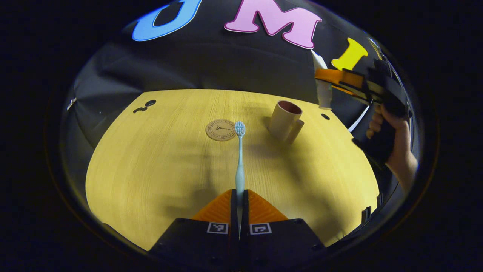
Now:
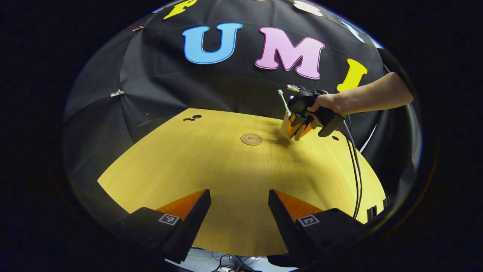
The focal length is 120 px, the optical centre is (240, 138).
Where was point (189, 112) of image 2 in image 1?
[143, 97]
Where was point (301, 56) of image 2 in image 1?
[291, 22]
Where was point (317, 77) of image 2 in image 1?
[311, 47]
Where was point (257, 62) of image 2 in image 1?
[228, 25]
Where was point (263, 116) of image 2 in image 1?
[236, 91]
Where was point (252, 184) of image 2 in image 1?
hidden
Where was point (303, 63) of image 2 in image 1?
[294, 29]
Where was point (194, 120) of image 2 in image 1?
[146, 109]
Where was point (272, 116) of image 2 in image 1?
[249, 90]
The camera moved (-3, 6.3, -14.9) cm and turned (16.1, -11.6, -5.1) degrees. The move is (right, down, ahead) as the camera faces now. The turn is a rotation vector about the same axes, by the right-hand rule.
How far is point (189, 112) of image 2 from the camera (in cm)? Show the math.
Match in image 1: (143, 97)
Lens distortion: too large to triangulate
Depth ≈ 67.8 cm
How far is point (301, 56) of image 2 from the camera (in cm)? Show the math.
Match in image 1: (291, 22)
Lens distortion: too large to triangulate
Depth ≈ 42.8 cm
